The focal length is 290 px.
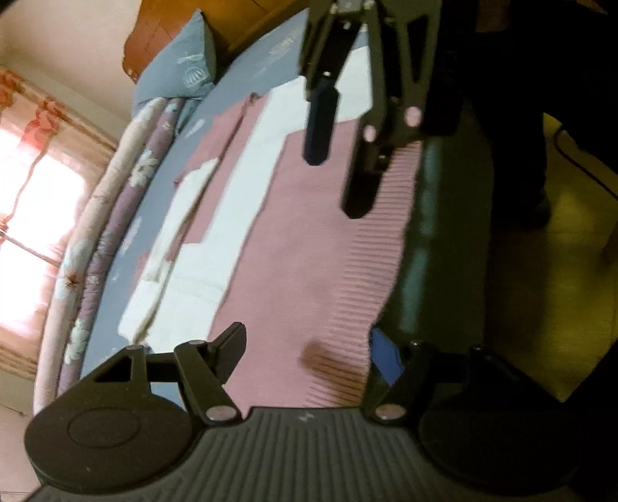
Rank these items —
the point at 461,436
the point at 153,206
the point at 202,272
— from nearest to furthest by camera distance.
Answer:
the point at 461,436 → the point at 202,272 → the point at 153,206

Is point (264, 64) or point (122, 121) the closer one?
point (264, 64)

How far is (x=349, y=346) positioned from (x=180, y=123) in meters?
1.193

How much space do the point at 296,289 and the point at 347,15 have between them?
0.562 ft

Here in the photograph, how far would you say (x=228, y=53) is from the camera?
985 millimetres

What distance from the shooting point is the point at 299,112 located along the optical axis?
314mm

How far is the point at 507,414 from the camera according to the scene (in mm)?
51

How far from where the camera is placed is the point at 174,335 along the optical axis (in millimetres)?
298

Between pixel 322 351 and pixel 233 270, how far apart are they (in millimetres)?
136

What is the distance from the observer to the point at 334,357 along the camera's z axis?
6.18 inches

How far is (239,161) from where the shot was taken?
377 millimetres

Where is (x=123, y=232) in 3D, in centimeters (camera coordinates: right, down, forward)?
(-68.2, -10.7, 92.2)

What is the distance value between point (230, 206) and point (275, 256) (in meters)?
0.132

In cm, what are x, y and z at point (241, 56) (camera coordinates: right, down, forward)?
(-26.0, -83.7, 94.0)

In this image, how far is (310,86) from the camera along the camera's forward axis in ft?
0.455

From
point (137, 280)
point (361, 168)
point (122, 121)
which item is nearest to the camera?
point (361, 168)

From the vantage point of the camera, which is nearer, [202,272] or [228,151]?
[202,272]

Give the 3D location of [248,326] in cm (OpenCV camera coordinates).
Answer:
(-4.4, 5.1, 21.8)

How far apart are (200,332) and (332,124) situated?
8.63 inches

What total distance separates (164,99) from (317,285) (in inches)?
49.33

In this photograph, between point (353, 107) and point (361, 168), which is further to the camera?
point (353, 107)

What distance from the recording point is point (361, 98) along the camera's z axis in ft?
0.805

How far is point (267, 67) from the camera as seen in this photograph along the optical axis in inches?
22.29
